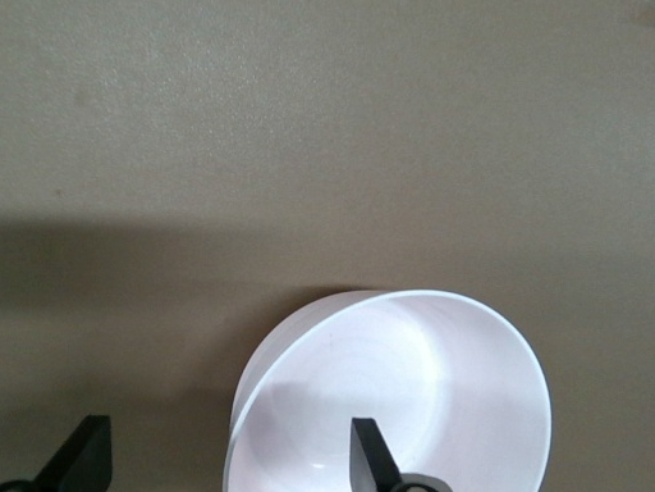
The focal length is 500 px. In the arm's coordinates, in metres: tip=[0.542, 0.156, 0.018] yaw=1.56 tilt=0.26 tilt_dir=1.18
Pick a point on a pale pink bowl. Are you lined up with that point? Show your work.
Pale pink bowl: pixel (399, 420)
Where the gripper would land: (217, 394)
Offset right in the picture ≈ 0.077 m
Offset up in the picture ≈ -0.022 m
Picture right, in the arm's axes = (cos(yaw), sin(yaw)) = (cos(1.56), sin(1.56)) = (0.011, 1.000)
Picture up, in the arm's axes = (-sin(yaw), cos(yaw)) = (-1.000, 0.011)
Move = offset right × picture right + offset up × picture up = 0.077 × (0.011, 1.000) + (-0.022) × (-1.000, 0.011) = (0.023, 0.077) m
Goal = tip + move = (0.542, 0.156) + (0.023, 0.077) = (0.565, 0.233) m
Distance to move = √(0.023² + 0.077²) = 0.080 m
Lined up (within 0.02 m)? 0.080 ≥ 0.02, so no
